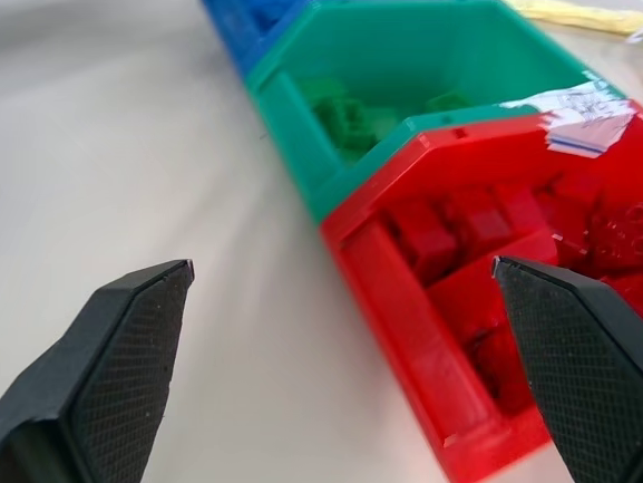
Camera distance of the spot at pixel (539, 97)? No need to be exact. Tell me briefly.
22 cm or so.
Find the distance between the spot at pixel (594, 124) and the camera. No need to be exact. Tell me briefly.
Roughly 21 cm from the viewpoint.
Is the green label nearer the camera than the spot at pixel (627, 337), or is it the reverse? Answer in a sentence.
The camera can't see the green label from here.
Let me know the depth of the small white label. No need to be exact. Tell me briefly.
Maybe 21 cm.
